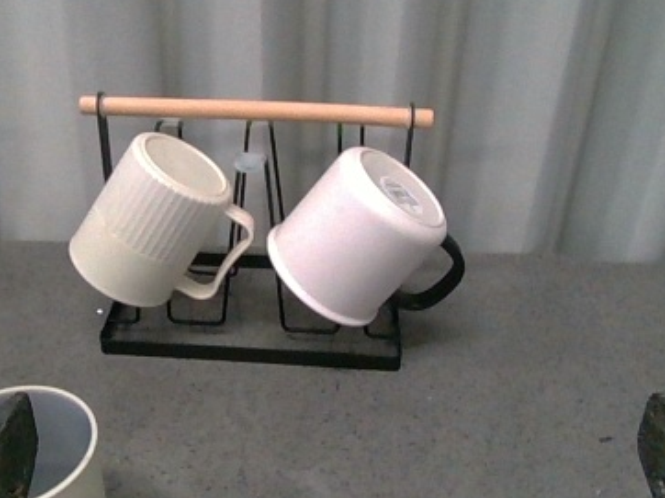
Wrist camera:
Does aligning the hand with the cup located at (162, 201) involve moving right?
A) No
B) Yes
A)

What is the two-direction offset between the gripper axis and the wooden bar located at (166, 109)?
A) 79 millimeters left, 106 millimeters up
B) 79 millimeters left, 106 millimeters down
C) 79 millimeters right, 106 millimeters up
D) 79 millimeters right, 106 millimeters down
B)

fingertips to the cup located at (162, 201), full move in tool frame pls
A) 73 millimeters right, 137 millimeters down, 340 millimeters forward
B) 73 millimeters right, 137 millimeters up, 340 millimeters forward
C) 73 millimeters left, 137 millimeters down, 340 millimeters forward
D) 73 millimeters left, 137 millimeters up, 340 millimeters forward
C)

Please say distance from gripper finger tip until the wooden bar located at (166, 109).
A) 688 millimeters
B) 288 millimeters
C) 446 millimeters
C)

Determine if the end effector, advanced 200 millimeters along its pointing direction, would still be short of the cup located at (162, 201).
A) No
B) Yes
B)

